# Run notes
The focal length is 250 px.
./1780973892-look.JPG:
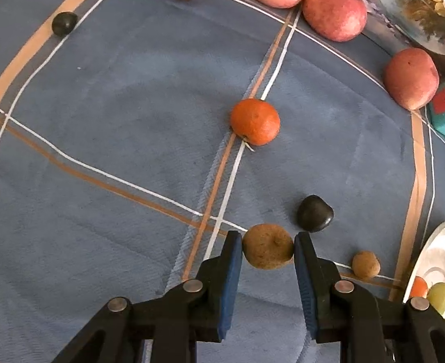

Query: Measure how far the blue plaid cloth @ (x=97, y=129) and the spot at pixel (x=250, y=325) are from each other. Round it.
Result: 18 cm
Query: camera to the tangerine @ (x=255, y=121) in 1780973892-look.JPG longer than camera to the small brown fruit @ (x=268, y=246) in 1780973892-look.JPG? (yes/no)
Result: yes
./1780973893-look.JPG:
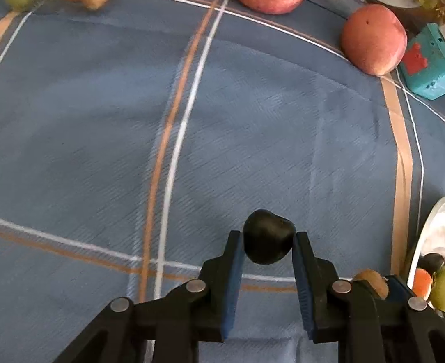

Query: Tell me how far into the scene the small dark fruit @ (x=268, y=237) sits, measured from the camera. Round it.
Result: 12 cm
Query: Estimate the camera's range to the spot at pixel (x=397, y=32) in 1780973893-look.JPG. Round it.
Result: 18 cm
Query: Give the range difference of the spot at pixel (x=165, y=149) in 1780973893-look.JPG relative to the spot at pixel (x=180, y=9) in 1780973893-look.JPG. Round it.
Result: -3 cm
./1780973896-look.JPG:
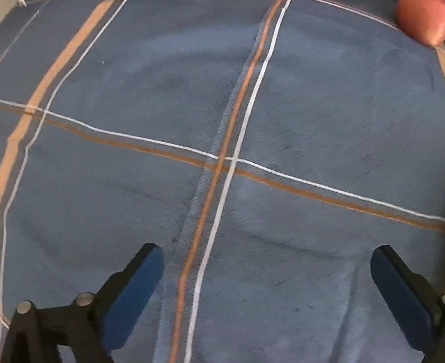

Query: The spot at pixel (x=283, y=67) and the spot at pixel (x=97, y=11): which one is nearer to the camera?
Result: the spot at pixel (x=283, y=67)
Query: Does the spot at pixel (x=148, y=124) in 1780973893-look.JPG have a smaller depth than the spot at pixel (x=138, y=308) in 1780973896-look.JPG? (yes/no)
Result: no
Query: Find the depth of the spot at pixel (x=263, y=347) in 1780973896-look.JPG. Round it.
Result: 14 cm
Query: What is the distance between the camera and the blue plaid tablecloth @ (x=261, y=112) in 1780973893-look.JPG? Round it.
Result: 18 cm
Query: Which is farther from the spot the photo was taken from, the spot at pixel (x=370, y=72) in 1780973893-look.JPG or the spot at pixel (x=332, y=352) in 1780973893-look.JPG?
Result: the spot at pixel (x=370, y=72) in 1780973893-look.JPG
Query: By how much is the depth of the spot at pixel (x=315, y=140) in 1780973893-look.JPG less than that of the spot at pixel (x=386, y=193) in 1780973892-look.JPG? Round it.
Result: 3 cm
